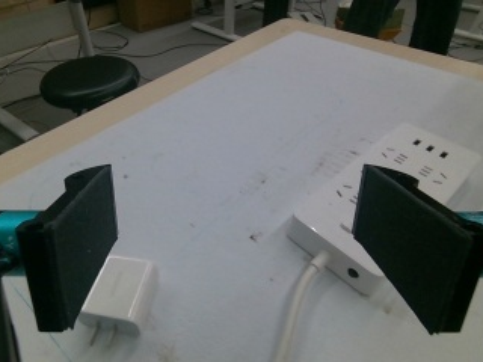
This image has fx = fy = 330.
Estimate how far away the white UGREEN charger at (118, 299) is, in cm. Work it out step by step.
Physical size: about 5.0 cm
Edge pixels: (109, 327), (132, 259)
Size in the image = sqrt((132 - 109)^2 + (327 - 259)^2) = 72 px
Distance from the camera = focal length * physical size / size in the image = 330 * 5.0 / 72 = 22.9 cm
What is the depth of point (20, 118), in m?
1.598
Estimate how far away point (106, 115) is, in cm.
45.5
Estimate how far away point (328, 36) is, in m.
0.653
